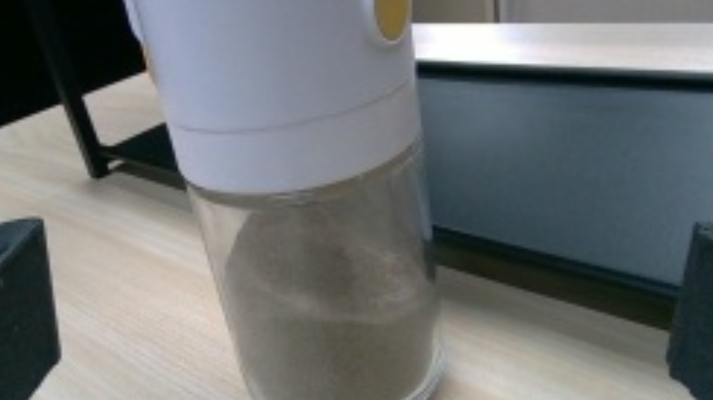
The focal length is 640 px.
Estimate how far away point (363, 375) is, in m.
0.169
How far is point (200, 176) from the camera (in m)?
0.151
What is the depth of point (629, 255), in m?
0.230
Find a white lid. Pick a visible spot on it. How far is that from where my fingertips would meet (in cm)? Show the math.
Where the fingertips would meet: at (350, 232), depth ~ 11.2 cm
White lid: at (267, 10), depth ~ 12.4 cm
Forward = object depth - fingertip depth = 12.4 - 11.2 = 1.2 cm
Right of the fingertips ~ -1.5 cm
Down from the fingertips ~ -4.3 cm
Total distance = sqrt(forward**2 + right**2 + down**2) = sqrt(1.2**2 + (-1.5)**2 + (-4.3)**2) = 4.7 cm
